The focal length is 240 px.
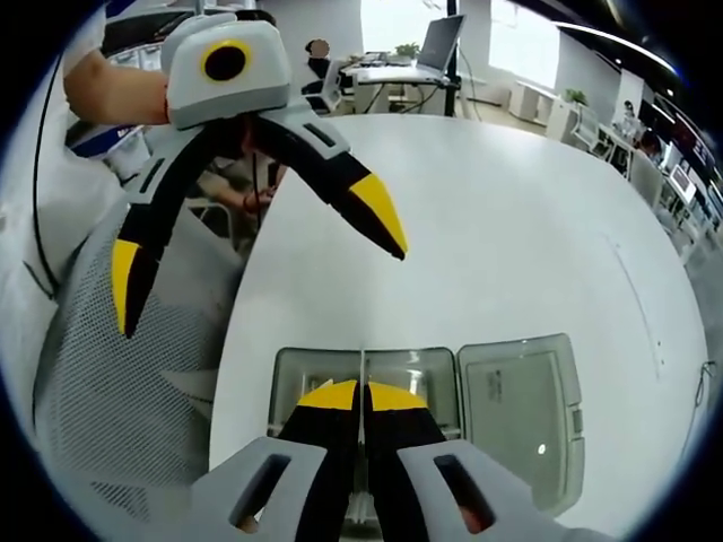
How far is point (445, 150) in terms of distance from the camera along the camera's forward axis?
1.276ft

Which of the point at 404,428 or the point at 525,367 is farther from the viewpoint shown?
the point at 525,367

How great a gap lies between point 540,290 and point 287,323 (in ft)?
0.86

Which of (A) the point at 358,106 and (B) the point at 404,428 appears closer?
(B) the point at 404,428

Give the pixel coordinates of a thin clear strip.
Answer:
(362, 364)

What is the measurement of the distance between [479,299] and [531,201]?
229 mm

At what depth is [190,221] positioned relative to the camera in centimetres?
19.5

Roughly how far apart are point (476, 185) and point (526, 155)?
0.858 feet

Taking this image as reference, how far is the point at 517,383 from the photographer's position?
0.14 m

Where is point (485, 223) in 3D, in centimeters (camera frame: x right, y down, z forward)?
(15.5, -6.8, 27.0)

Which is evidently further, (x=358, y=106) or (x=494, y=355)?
(x=358, y=106)

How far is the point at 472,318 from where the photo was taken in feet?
0.65

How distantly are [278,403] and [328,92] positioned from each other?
7.476 ft

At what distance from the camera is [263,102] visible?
0.11 meters

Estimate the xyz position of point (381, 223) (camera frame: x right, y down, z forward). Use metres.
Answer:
(0.010, -0.027, 0.120)

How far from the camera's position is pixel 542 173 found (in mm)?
355

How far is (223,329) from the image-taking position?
22.0cm

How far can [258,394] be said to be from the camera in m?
0.17
